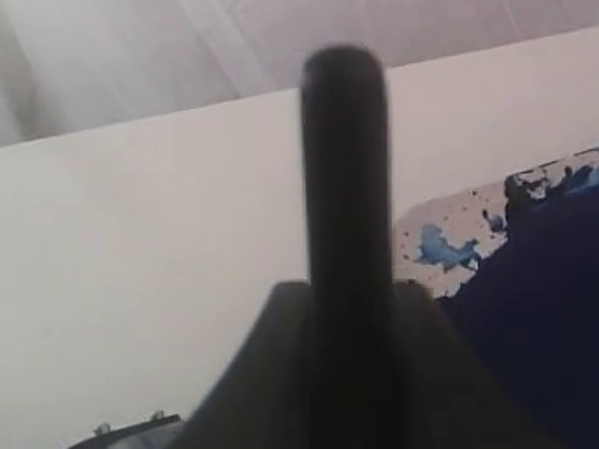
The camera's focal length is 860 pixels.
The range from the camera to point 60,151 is 105.1 centimeters.
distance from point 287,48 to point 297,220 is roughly 36.5 centimeters
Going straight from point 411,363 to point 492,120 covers 53.0 centimeters.
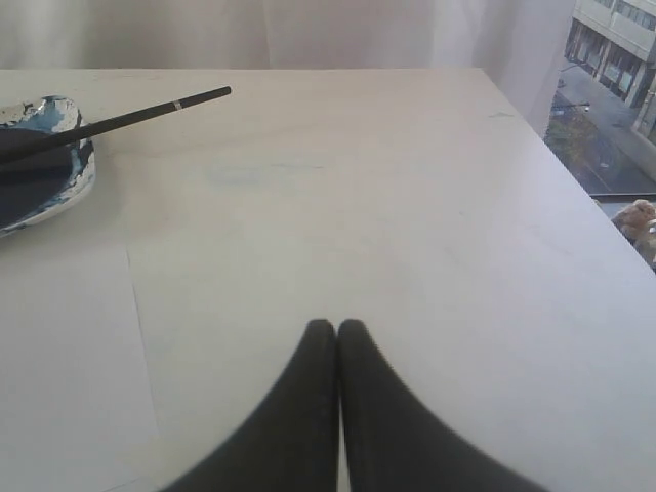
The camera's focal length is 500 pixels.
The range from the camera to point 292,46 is 76.1 centimeters.
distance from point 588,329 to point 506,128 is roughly 28.7 centimeters
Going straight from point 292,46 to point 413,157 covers 35.7 centimeters.
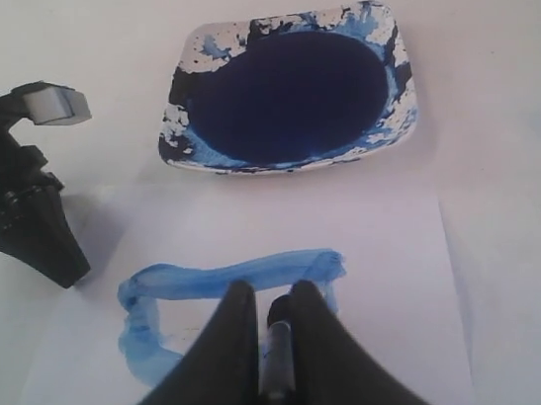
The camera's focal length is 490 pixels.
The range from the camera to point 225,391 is 7.5 centimeters.
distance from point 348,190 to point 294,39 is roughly 22.0 centimeters
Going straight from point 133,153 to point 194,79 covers 10.6 centimeters.
